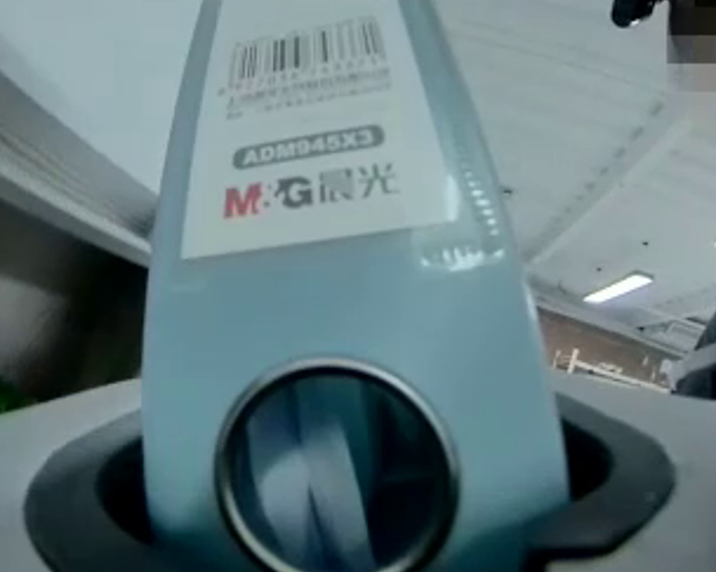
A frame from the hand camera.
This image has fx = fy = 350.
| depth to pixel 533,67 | 1.6 m |
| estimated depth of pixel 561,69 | 1.5 m |
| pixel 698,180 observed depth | 1.7 m |
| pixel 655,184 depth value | 1.9 m |
